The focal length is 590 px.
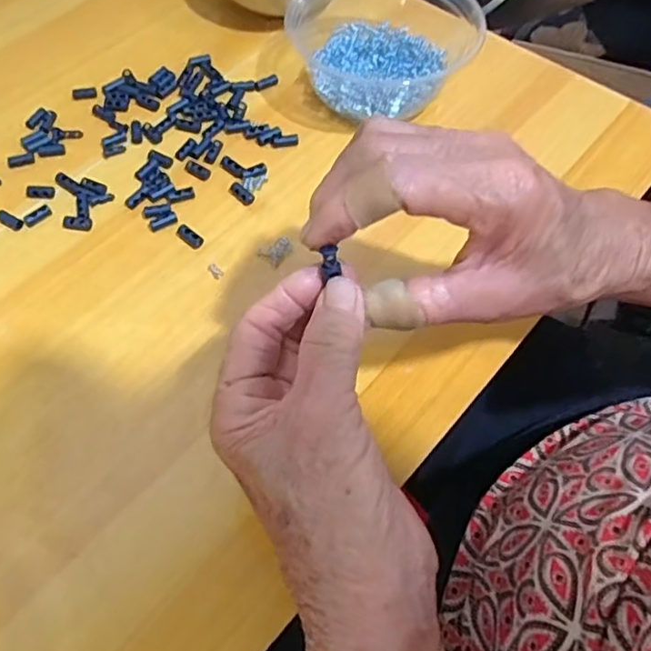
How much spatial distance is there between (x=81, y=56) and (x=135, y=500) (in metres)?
0.369

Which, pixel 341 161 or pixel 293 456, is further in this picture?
pixel 341 161

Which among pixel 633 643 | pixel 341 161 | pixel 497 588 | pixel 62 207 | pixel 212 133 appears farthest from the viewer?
pixel 212 133

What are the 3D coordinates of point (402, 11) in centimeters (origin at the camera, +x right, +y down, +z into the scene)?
(6.6, -27.5, 50.8)

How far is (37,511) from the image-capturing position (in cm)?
29.9

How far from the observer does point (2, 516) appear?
296mm

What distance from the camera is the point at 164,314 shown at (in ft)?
1.172

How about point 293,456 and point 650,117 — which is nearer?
point 293,456

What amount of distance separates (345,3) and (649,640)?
1.575ft

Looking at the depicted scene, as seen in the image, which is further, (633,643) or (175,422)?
(175,422)

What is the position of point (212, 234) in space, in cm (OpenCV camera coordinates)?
(-7.6, -6.1, 38.5)

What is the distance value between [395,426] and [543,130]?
270 mm

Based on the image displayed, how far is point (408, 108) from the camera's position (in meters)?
0.436

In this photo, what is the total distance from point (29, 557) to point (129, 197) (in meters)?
0.229

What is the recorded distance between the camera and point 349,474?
0.204 metres

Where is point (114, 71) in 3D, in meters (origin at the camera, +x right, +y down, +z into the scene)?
(-0.171, -0.207, 0.451)

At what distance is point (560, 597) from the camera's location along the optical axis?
11.48 inches

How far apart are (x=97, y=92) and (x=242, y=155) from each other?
5.30 inches

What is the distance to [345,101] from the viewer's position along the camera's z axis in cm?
43.1

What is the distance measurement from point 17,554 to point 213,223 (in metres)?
0.222

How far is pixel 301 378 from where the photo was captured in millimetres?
220

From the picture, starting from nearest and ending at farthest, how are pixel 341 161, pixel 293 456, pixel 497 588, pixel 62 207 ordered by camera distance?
pixel 293 456
pixel 341 161
pixel 497 588
pixel 62 207

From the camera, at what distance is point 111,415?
32.5 cm
